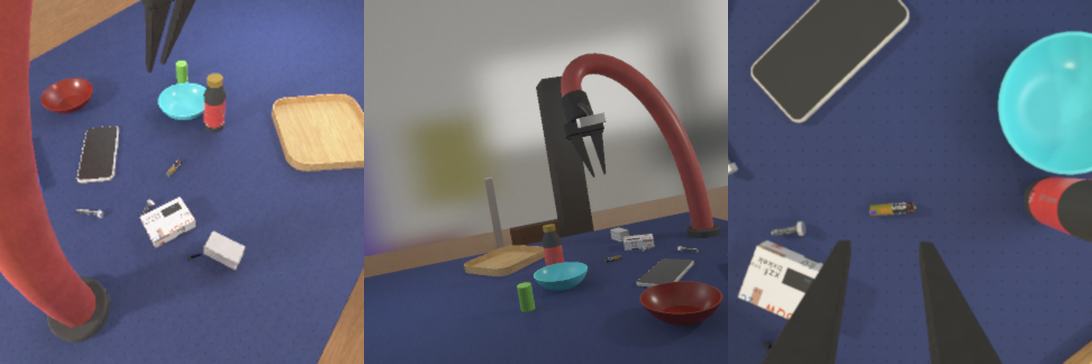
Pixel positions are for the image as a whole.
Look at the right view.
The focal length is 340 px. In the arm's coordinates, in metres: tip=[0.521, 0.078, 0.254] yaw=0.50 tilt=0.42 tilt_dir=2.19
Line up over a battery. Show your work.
Battery: pixel (892, 208)
Spot straight below the gripper: (897, 195)
Error right in the image ~ -0.004 m
Error up in the image ~ -0.012 m
Image right, in the arm's axes = (cos(yaw), sin(yaw)) = (cos(0.50), sin(0.50)) = (0.878, 0.479)
Image up, in the arm's axes = (-sin(yaw), cos(yaw)) = (-0.479, 0.878)
Move = error right * image right + error up * image up = -0.004 * (0.878, 0.479) + (-0.012) * (-0.479, 0.878) = (0.002, -0.012) m
New position = tip + move = (0.521, 0.078) + (0.002, -0.012) = (0.523, 0.066) m
Distance to move = sqrt(0.002**2 + (-0.012)**2) = 0.012 m
Lined up to begin with (within 0.02 m)? 0.012 < 0.02, so yes
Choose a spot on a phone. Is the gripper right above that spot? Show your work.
Phone: pixel (825, 52)
Spot straight below the gripper: (897, 195)
Error right in the image ~ -0.074 m
Error up in the image ~ 0.141 m
Image right, in the arm's axes = (cos(yaw), sin(yaw)) = (cos(0.50), sin(0.50)) = (0.878, 0.479)
Image up, in the arm's axes = (-sin(yaw), cos(yaw)) = (-0.479, 0.878)
Move = error right * image right + error up * image up = -0.074 * (0.878, 0.479) + 0.141 * (-0.479, 0.878) = (-0.133, 0.088) m
New position = tip + move = (0.521, 0.078) + (-0.133, 0.088) = (0.388, 0.166) m
Distance to move = sqrt((-0.133)**2 + 0.088**2) = 0.159 m
Lined up (within 0.02 m)? 0.159 >= 0.02, so no
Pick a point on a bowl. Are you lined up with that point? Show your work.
Bowl: pixel (1071, 102)
Spot straight below the gripper: (897, 195)
Error right in the image ~ 0.164 m
Error up in the image ~ 0.094 m
Image right, in the arm's axes = (cos(yaw), sin(yaw)) = (cos(0.50), sin(0.50)) = (0.878, 0.479)
Image up, in the arm's axes = (-sin(yaw), cos(yaw)) = (-0.479, 0.878)
Move = error right * image right + error up * image up = 0.164 * (0.878, 0.479) + 0.094 * (-0.479, 0.878) = (0.099, 0.161) m
New position = tip + move = (0.521, 0.078) + (0.099, 0.161) = (0.620, 0.239) m
Distance to move = sqrt(0.099**2 + 0.161**2) = 0.189 m
Lined up (within 0.02 m)? 0.189 >= 0.02, so no
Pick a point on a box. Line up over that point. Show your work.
Box: pixel (778, 278)
Spot straight below the gripper: (897, 195)
Error right in the image ~ -0.114 m
Error up in the image ~ -0.081 m
Image right, in the arm's axes = (cos(yaw), sin(yaw)) = (cos(0.50), sin(0.50)) = (0.878, 0.479)
Image up, in the arm's axes = (-sin(yaw), cos(yaw)) = (-0.479, 0.878)
Move = error right * image right + error up * image up = -0.114 * (0.878, 0.479) + (-0.081) * (-0.479, 0.878) = (-0.061, -0.126) m
New position = tip + move = (0.521, 0.078) + (-0.061, -0.126) = (0.460, -0.048) m
Distance to move = sqrt((-0.061)**2 + (-0.126)**2) = 0.140 m
Lined up to begin with (within 0.02 m)? 0.140 >= 0.02, so no
